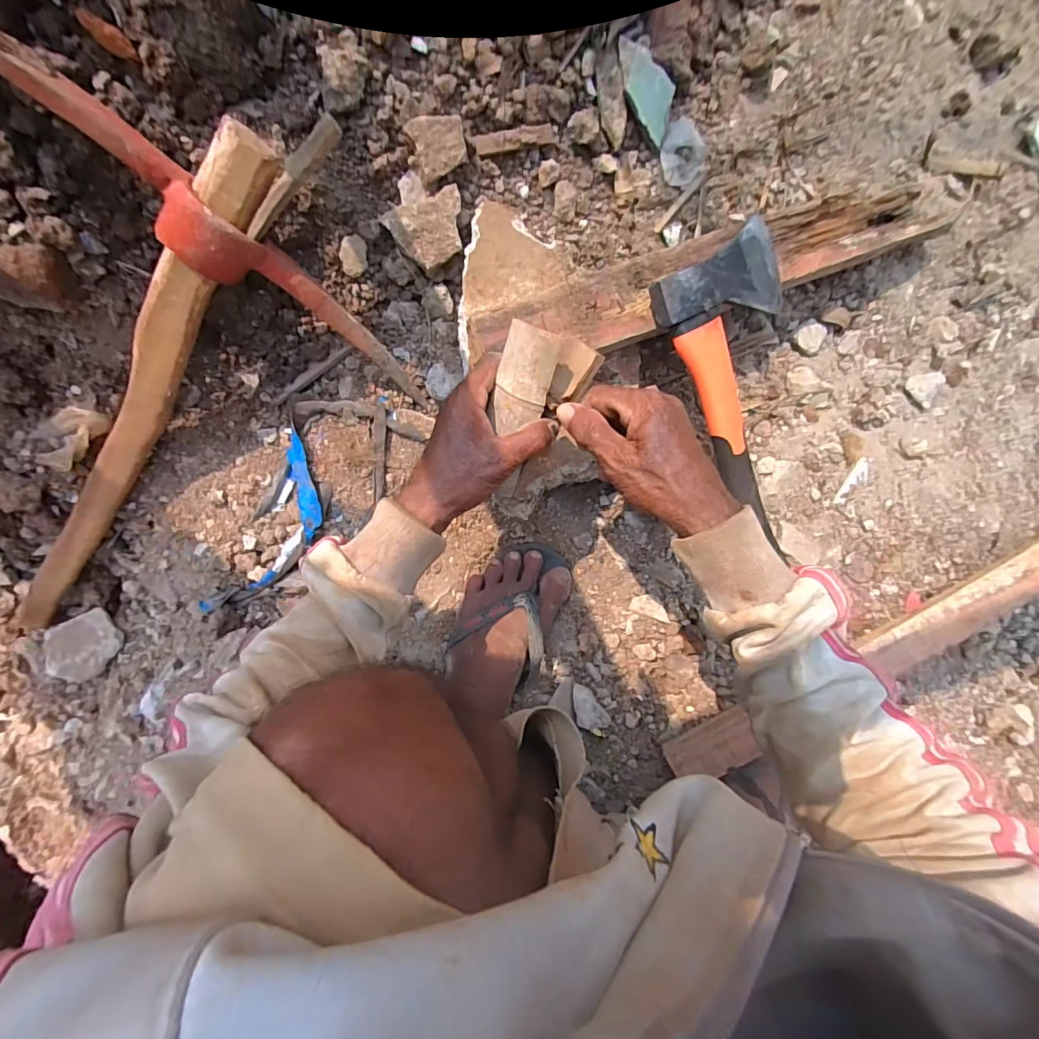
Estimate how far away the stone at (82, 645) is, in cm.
58.7
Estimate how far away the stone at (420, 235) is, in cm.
48.1
